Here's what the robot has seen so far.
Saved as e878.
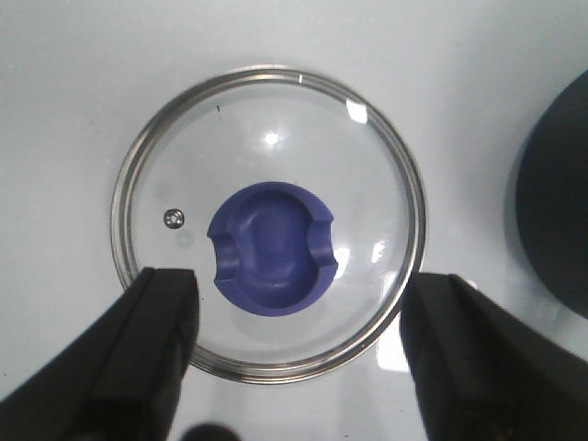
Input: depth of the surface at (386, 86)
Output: Approximately 253 millimetres.
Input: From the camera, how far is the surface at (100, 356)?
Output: Approximately 77 millimetres.
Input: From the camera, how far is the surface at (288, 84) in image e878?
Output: Approximately 249 millimetres.
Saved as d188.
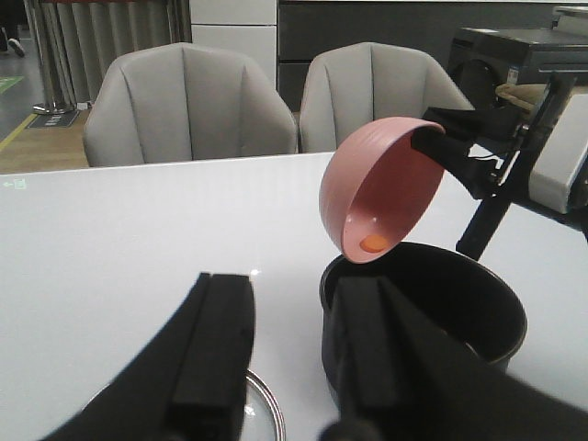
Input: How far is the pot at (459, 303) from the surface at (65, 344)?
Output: Approximately 392 millimetres.
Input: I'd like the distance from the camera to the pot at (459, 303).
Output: Approximately 444 millimetres.
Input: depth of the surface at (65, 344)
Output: Approximately 452 millimetres.
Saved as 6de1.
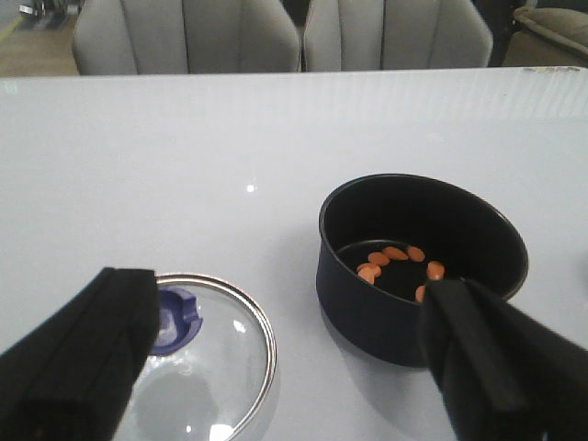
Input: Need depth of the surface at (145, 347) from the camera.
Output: Approximately 96 millimetres.
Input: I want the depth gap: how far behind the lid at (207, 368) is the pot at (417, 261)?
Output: Approximately 101 millimetres.
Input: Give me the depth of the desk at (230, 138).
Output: Approximately 651 millimetres.
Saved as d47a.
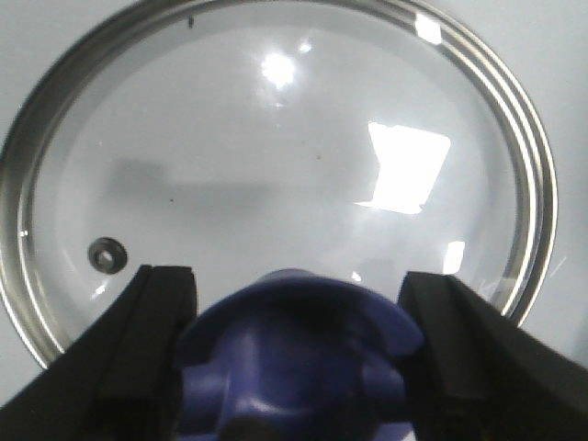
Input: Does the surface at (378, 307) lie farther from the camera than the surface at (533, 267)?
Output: No.
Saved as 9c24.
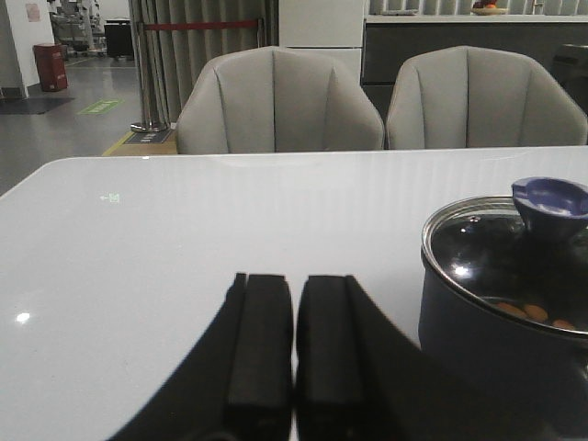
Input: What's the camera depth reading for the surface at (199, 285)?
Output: Approximately 458 millimetres.
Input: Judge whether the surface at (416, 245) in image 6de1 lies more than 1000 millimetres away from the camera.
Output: No.
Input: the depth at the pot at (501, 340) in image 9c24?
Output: Approximately 278 millimetres.
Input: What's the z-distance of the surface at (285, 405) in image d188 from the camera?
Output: Approximately 390 millimetres.
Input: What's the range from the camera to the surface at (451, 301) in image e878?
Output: Approximately 99 millimetres.
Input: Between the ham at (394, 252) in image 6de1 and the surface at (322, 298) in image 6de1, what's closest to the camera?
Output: The surface at (322, 298) in image 6de1.
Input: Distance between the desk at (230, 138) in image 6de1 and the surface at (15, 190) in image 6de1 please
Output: Approximately 273 millimetres.
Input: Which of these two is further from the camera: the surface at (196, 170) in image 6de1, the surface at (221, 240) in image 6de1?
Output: The surface at (196, 170) in image 6de1.
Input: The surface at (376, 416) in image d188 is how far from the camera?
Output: Approximately 77 millimetres.
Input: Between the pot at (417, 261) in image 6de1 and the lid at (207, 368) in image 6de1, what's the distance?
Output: Approximately 231 millimetres.
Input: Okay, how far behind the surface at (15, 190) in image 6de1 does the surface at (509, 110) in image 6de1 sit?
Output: Approximately 268 millimetres.
